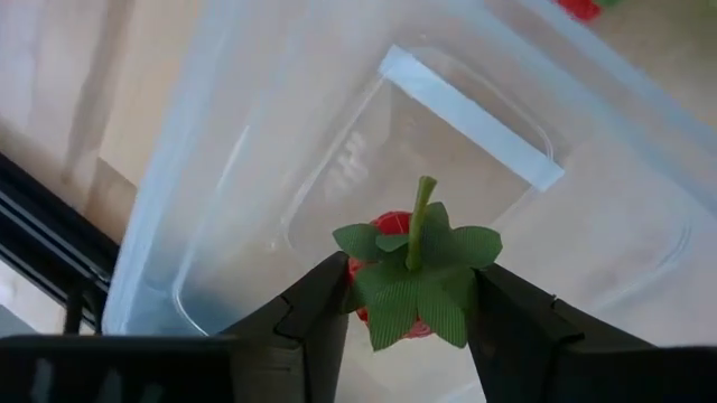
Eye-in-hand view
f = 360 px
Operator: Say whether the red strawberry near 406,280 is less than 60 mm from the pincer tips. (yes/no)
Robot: Yes
